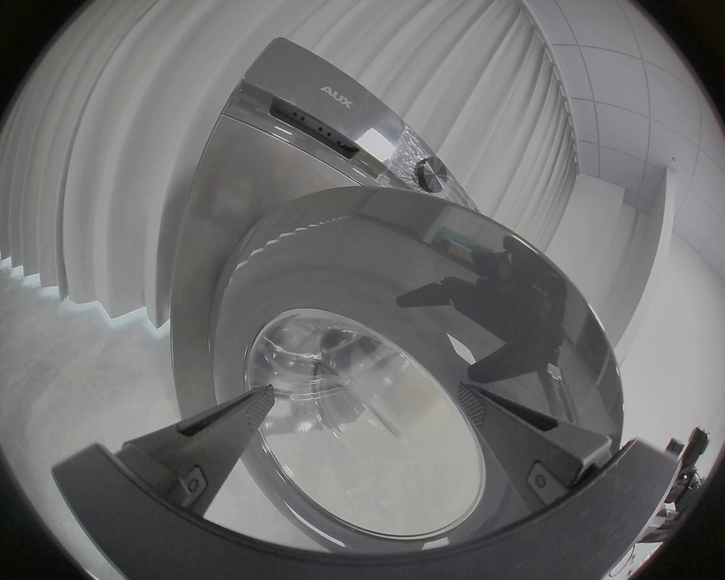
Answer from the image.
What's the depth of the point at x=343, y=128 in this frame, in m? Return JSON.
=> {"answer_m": 0.196}
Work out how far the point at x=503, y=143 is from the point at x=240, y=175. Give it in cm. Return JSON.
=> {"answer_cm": 127.5}
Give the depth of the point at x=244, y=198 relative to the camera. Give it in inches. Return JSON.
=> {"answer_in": 7.9}
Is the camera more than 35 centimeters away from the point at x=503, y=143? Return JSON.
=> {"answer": true}
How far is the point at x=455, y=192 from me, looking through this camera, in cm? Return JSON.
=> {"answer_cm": 33.1}
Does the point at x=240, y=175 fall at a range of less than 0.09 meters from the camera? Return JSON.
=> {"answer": false}
